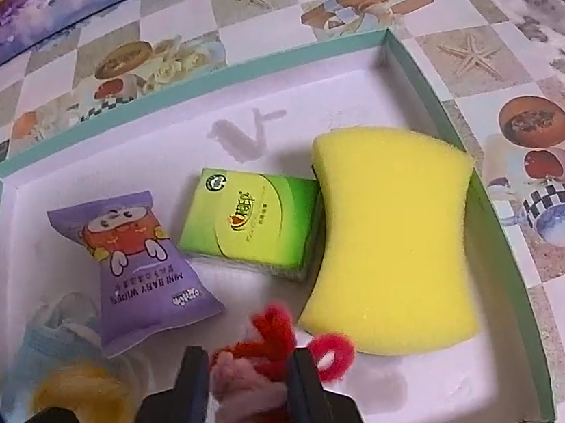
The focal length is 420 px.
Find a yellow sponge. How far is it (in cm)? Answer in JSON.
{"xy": [392, 286], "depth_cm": 15.8}
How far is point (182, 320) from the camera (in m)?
0.20
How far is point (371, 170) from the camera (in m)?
0.17
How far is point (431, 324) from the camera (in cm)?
15.2
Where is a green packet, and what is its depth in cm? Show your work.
Pixel: (244, 219)
Edge pixels: (242, 265), (263, 174)
Span in pixels = √((263 - 242)² + (265 - 174)²) = 93 px
Physical span ≈ 4.7 cm
Depth = focal length × physical span / span in pixels = 420 × 4.7 / 93 = 21.2 cm
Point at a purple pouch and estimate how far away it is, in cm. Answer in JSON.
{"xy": [150, 290], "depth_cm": 19.8}
